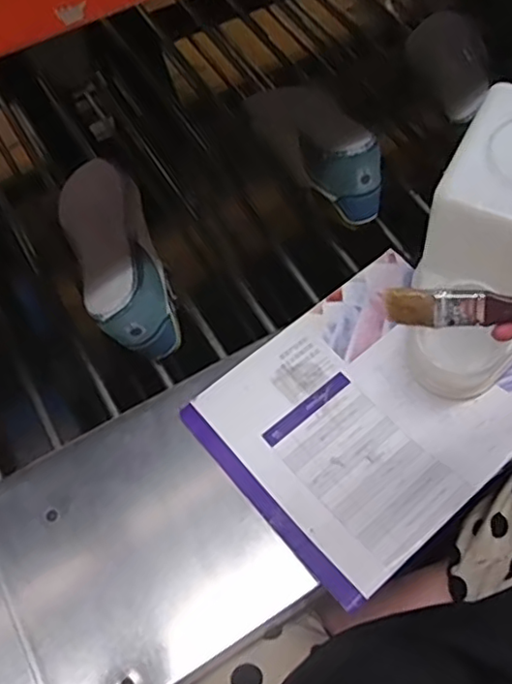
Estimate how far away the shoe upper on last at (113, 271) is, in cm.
70.5
